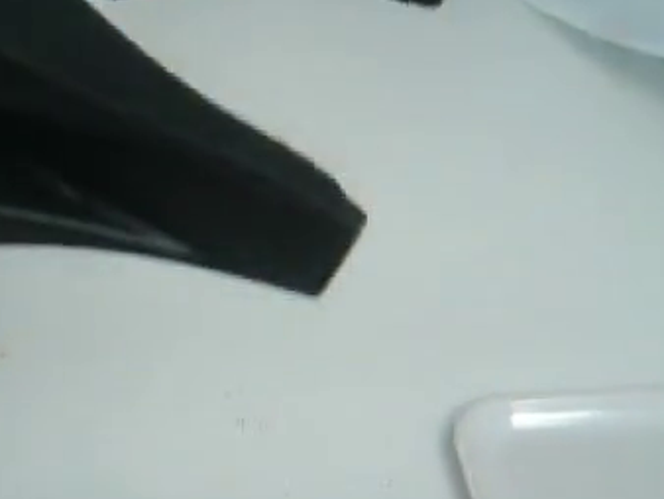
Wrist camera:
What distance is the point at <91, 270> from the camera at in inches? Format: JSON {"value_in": 22}
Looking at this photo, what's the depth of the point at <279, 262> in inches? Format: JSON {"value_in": 6}
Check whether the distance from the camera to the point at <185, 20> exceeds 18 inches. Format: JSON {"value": true}
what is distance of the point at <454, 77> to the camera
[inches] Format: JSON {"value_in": 34}
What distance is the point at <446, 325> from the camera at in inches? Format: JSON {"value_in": 21}
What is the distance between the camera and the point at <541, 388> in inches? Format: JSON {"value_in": 19}
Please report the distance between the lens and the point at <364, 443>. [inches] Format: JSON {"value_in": 18}
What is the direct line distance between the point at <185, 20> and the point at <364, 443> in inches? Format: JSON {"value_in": 24}
